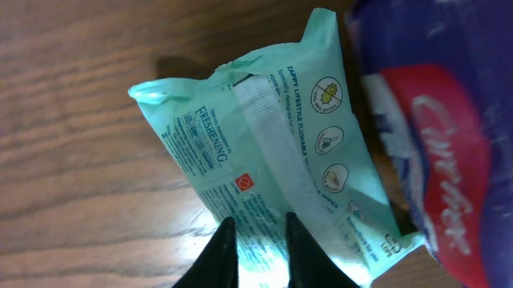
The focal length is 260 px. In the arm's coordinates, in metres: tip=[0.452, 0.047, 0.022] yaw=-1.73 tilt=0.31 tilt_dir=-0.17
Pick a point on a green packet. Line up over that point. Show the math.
Green packet: pixel (255, 127)
Where the gripper would land: (253, 227)
Error right in the image ≈ 0.001 m
Error up in the image ≈ 0.040 m
Image right, in the arm's axes = (cos(yaw), sin(yaw)) = (cos(-1.73), sin(-1.73)) = (-0.159, -0.987)
Image up, in the arm's axes = (-sin(yaw), cos(yaw)) = (0.987, -0.159)
Move = error right × image right + error up × image up = 0.001 × (-0.159, -0.987) + 0.040 × (0.987, -0.159) = (0.039, -0.007) m
New position = tip + move = (0.452, 0.047) + (0.039, -0.007) = (0.491, 0.040) m
Distance to move = √(0.039² + (-0.007)²) = 0.040 m
Already lined up (within 0.02 m)? 0.040 ≥ 0.02, so no
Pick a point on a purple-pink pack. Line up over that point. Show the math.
Purple-pink pack: pixel (434, 44)
Where the gripper would land: (253, 227)
Error right in the image ≈ 0.046 m
Error up in the image ≈ 0.063 m
Image right, in the arm's axes = (cos(yaw), sin(yaw)) = (cos(-1.73), sin(-1.73)) = (-0.159, -0.987)
Image up, in the arm's axes = (-sin(yaw), cos(yaw)) = (0.987, -0.159)
Move = error right × image right + error up × image up = 0.046 × (-0.159, -0.987) + 0.063 × (0.987, -0.159) = (0.055, -0.055) m
New position = tip + move = (0.452, 0.047) + (0.055, -0.055) = (0.507, -0.008) m
Distance to move = √(0.055² + (-0.055)²) = 0.078 m
Already lined up (within 0.02 m)? 0.078 ≥ 0.02, so no
